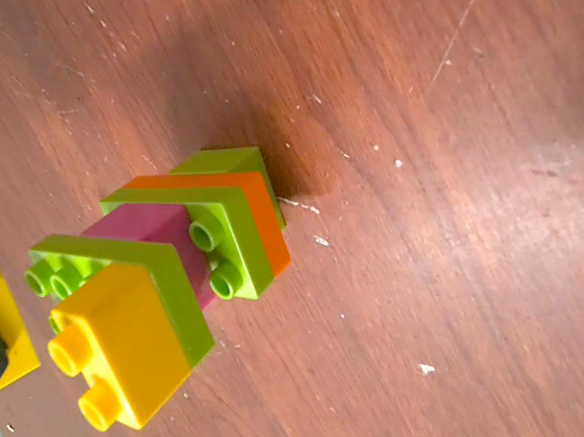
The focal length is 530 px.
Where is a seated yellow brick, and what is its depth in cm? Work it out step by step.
Pixel: (115, 341)
Edge pixels: (84, 284), (154, 412)
Size in the image = √((154 − 84)² + (412 − 284)²) = 146 px
Real size ≈ 3.4 cm
Depth = focal length × real size ÷ size in the image = 530 × 3.4 ÷ 146 = 12.3 cm
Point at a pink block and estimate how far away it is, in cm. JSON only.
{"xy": [136, 222], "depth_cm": 15.5}
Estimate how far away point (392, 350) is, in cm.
19.1
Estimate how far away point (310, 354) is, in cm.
22.1
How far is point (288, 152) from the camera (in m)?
0.176
